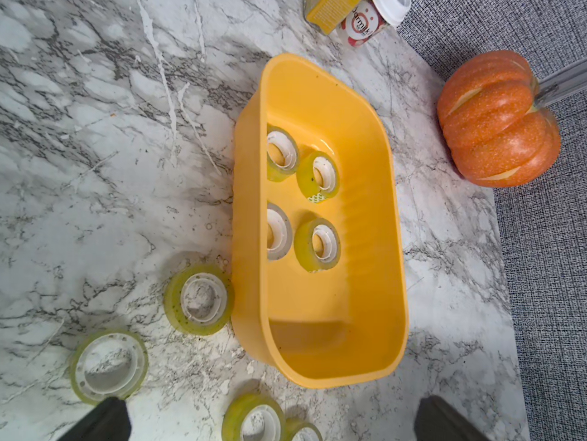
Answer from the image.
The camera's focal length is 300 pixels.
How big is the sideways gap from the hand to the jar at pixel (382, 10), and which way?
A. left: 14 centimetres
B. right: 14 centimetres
B
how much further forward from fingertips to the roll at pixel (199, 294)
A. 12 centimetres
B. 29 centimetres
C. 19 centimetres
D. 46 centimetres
A
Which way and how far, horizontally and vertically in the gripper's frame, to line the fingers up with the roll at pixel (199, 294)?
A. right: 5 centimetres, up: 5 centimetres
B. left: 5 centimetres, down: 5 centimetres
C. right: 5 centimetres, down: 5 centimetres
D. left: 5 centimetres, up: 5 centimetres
B
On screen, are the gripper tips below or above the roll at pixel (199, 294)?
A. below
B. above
A
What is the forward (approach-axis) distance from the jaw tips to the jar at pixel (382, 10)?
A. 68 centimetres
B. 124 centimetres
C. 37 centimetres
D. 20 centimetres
C
